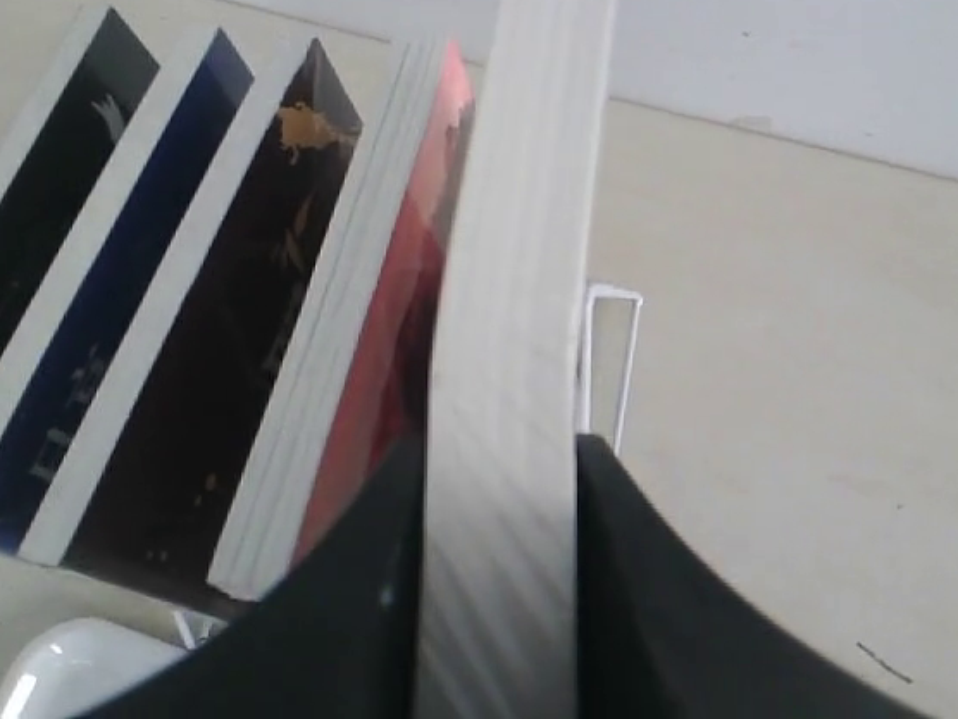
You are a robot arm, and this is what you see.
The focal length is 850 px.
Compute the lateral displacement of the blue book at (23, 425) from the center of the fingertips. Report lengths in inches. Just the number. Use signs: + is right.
-4.0
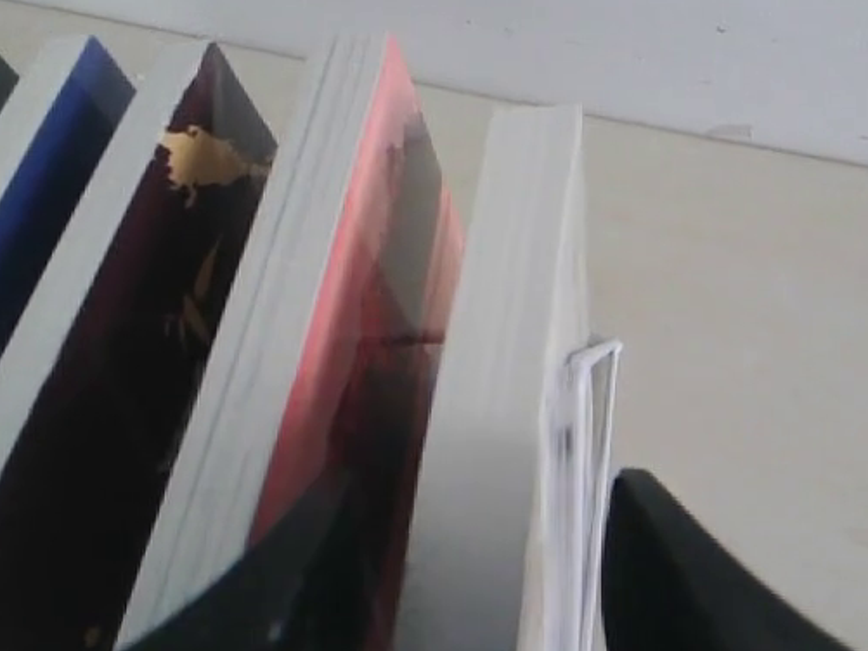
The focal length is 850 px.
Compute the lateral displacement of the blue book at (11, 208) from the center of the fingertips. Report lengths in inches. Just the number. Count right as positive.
-3.7
